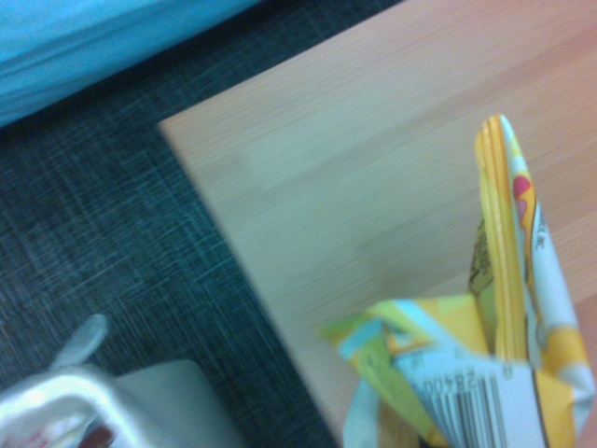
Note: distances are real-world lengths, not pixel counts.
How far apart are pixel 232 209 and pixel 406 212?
9.6 centimetres

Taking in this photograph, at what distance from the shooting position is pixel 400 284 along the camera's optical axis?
0.308 m

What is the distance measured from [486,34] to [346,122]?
0.092 m

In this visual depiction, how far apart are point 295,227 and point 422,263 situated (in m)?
0.072

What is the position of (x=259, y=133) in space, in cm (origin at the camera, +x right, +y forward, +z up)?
(-2.3, 32.1, 4.8)

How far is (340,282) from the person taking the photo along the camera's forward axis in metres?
0.309

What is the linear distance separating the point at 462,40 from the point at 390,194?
9.6cm

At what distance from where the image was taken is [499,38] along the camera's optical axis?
31.9 cm

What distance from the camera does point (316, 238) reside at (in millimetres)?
313

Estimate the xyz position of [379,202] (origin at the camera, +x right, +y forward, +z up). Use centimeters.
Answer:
(4.4, 31.4, 0.9)

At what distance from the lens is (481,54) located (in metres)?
0.319

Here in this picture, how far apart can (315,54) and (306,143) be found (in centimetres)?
5.2

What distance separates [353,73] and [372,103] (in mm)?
21

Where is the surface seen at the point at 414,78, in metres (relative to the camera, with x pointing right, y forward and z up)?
(0.065, 0.320, 0.079)

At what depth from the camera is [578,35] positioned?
0.316 meters

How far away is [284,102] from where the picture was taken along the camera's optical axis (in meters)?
0.322

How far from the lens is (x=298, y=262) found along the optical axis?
31.2cm

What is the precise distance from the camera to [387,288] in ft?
1.009
